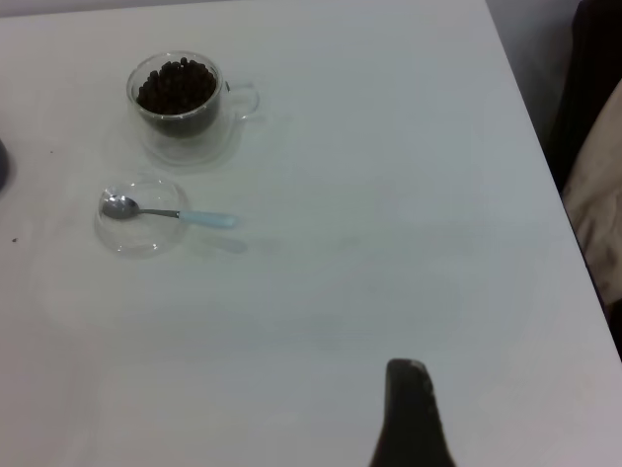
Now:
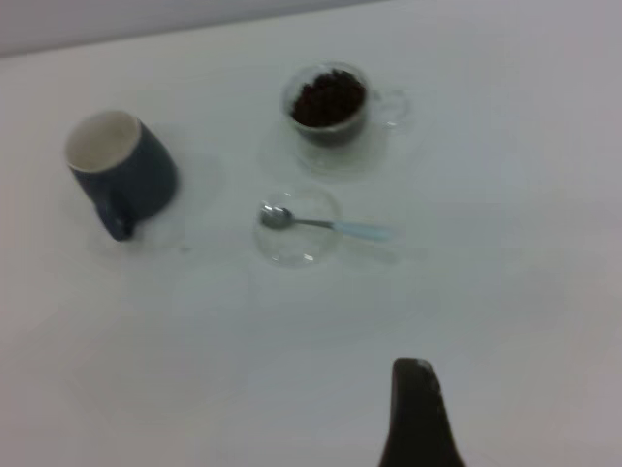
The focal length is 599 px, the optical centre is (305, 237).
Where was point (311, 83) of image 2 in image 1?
[159, 70]
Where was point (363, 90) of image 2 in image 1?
[213, 80]
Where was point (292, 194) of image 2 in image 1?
[137, 183]
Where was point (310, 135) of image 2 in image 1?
[157, 123]
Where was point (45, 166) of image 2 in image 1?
out of view
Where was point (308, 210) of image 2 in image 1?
[154, 200]
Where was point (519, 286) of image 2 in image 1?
[360, 273]
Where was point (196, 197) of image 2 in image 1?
[30, 186]
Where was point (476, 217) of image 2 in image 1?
[321, 209]
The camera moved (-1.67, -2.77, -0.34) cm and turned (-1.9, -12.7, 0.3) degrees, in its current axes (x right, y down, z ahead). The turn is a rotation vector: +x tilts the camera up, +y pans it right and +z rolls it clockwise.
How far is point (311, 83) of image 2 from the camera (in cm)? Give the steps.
Same point in image 1: (159, 70)
Lens distortion: small
Without the rotation = (159, 70) rotated by (1.9, 12.7, -0.3) degrees = (293, 54)
Parallax in y = 54 - 83 = -29 px
Pixels from centre = 54 - 237 = -183 px
Depth = (focal length · move down - pixels from centre · move ahead) / parallax = (599 · (-2.77) - (-183) · (-0.34)) / (-29) = (-1659.23 - 62.22) / (-29) = -1721.45 / (-29) = 59.4 cm
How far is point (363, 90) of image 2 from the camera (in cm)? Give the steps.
Same point in image 1: (213, 80)
Lens distortion: small
Without the rotation = (213, 80) rotated by (1.9, 12.7, -0.3) degrees = (345, 60)
Parallax in y = 60 - 90 = -30 px
Pixels from centre = 60 - 237 = -177 px
Depth = (focal length · move down - pixels from centre · move ahead) / parallax = (599 · (-2.77) - (-177) · (-0.34)) / (-30) = (-1659.23 - 60.18) / (-30) = -1719.41 / (-30) = 57.3 cm
